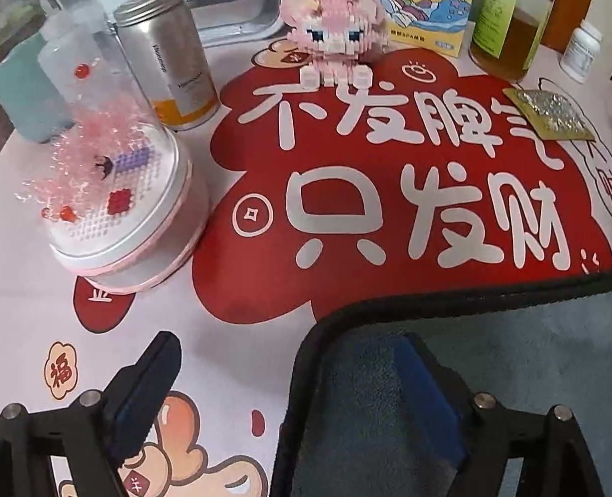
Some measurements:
Input: what depth is the surface at (x=212, y=100) at
Reply in plain English.
Output: That's 21.9 cm.
Input: Check whether the distance from the camera to the towel at (x=535, y=365) exceeds 7 cm. (yes/no)
Output: yes
Input: I'm trying to figure out if the surface at (x=355, y=30) or the surface at (x=74, y=206) is closer to the camera. Which? Reply in plain English.
Output: the surface at (x=74, y=206)
Input: farther from camera: the surface at (x=370, y=210) than the surface at (x=234, y=386)? (yes/no)
Output: yes
Input: Estimate the camera's range to the surface at (x=401, y=319). Reply in plain English.
Output: Depth: 14.6 cm.
Input: Need depth of the surface at (x=390, y=211) from the camera. Reply in plain English.
Output: The camera is 18.2 cm from the surface at (x=390, y=211).
